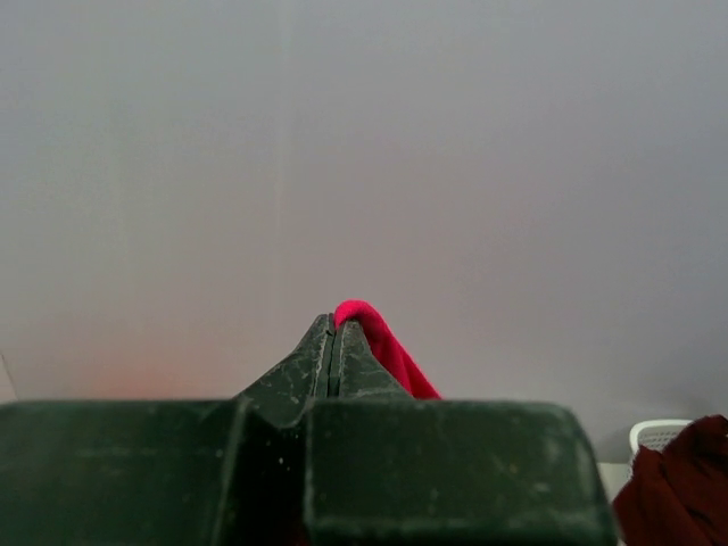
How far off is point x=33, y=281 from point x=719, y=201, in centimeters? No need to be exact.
89 centimeters.
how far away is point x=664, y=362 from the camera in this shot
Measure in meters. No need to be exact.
0.70 meters.
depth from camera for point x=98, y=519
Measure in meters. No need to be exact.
0.03 meters.
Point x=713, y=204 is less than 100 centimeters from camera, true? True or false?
True.
